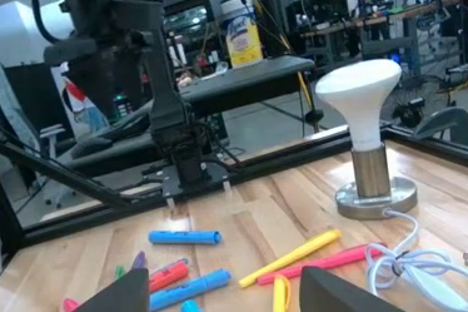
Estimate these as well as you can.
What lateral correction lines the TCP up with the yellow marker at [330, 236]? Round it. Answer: right: 0.15 metres
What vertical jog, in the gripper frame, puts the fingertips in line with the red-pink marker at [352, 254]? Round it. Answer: down: 0.13 metres
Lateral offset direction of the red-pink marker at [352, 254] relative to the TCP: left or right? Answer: right
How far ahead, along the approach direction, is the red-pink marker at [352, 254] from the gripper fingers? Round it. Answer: 0.28 metres
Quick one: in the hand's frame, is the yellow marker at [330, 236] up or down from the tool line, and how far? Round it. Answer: down: 0.13 metres
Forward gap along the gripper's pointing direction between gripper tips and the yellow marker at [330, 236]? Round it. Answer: 0.33 metres
